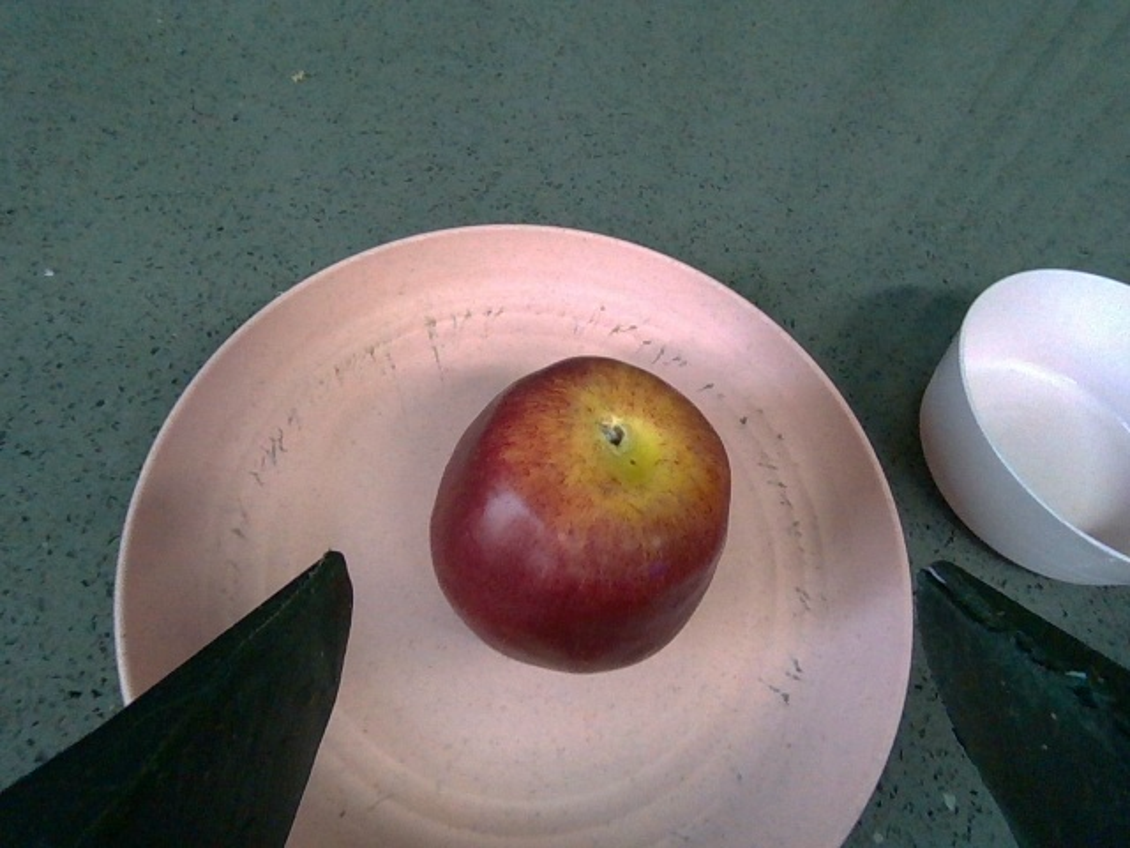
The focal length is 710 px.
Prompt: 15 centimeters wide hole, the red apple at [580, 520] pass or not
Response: Yes

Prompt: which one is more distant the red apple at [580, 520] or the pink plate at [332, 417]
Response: The pink plate

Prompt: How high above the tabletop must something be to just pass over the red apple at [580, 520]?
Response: Approx. 7.5 centimeters

